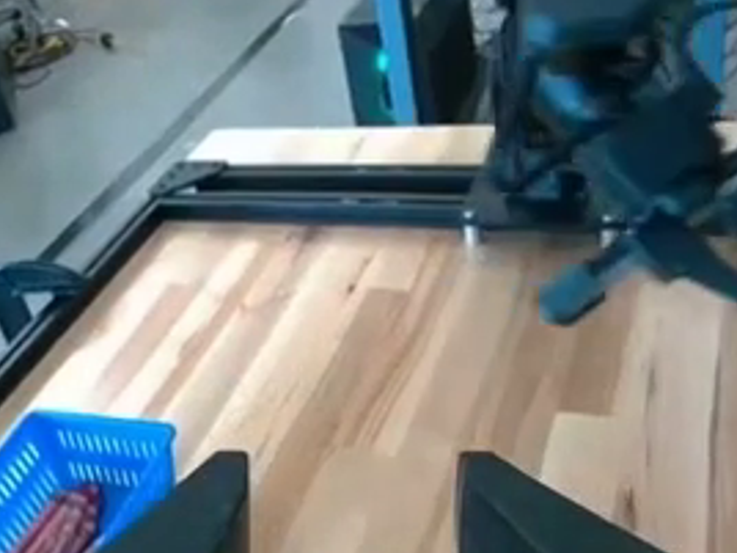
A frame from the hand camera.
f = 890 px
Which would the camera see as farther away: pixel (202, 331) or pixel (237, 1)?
pixel (237, 1)

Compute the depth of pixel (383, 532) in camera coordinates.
50.8cm

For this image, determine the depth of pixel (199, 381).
65.4cm

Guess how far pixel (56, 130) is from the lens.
352.0cm

